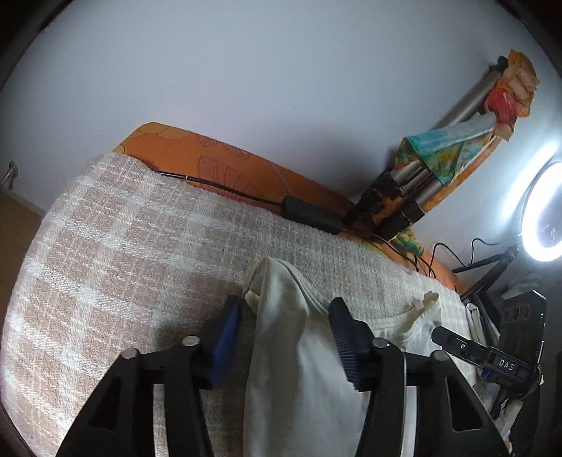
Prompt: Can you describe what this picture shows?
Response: A black two-fingered gripper is over a cream-white cloth on a beige-and-white checked woven cover, with an orange patterned surface, black cables, a colourful cloth on dark bars and a glowing ring light beyond.

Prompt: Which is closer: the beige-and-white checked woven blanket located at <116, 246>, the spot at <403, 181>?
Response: the beige-and-white checked woven blanket located at <116, 246>

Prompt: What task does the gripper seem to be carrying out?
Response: It seems to be handling a cream-white piece of fabric, perhaps to fold or spread it.

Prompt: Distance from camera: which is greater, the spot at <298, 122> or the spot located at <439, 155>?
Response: the spot at <298, 122>

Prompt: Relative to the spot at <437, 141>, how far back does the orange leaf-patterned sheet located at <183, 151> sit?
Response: 46 millimeters

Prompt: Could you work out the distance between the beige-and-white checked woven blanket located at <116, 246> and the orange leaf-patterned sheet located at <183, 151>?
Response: 118 millimeters

